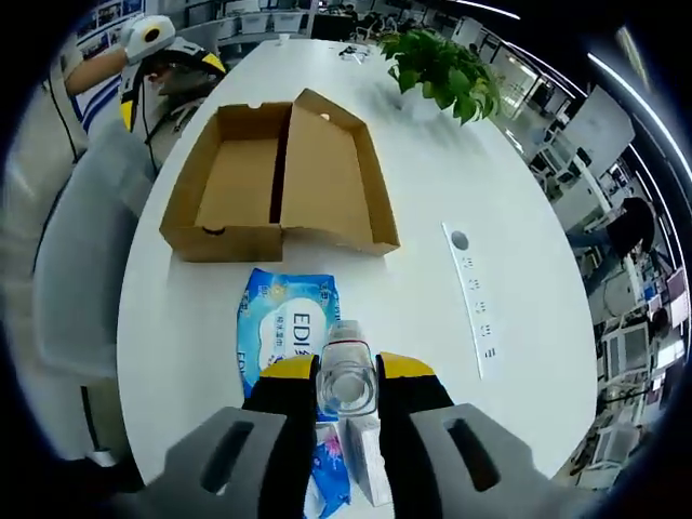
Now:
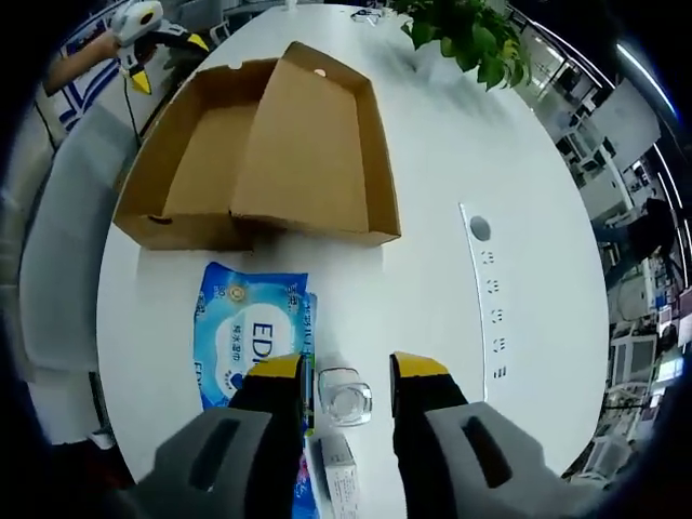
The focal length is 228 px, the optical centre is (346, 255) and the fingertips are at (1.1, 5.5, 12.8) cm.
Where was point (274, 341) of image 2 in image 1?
[311, 327]
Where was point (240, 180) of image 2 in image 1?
[284, 200]
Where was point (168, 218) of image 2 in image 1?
[219, 230]
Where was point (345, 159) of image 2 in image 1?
[352, 188]
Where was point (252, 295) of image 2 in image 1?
[291, 292]
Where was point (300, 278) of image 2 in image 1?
[328, 278]
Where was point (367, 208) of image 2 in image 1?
[370, 224]
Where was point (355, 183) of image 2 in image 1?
[360, 204]
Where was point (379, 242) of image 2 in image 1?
[383, 252]
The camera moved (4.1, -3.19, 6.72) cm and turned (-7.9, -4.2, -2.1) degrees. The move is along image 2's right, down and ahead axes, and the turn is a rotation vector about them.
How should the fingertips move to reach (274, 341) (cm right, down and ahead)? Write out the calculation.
Match in image 1: (311, 327)
Lens distortion: too large to triangulate
Depth ≈ 18.4 cm
Right of the camera ≈ -6.4 cm
Down from the camera ≈ 7.6 cm
Offset = (right, down, depth) - fingertips = (-6.4, 7.6, 18.4) - (1.1, 5.5, 12.8) = (-7.5, 2.1, 5.6) cm
Between the fingers? no
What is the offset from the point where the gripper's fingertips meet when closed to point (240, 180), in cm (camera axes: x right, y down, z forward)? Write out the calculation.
Match in image 1: (284, 200)
Lens distortion: too large to triangulate
Depth ≈ 17.2 cm
Right of the camera ≈ -9.1 cm
Down from the camera ≈ -6.4 cm
Offset = (right, down, depth) - fingertips = (-9.1, -6.4, 17.2) - (1.1, 5.5, 12.8) = (-10.2, -11.9, 4.4) cm
Between the fingers? no
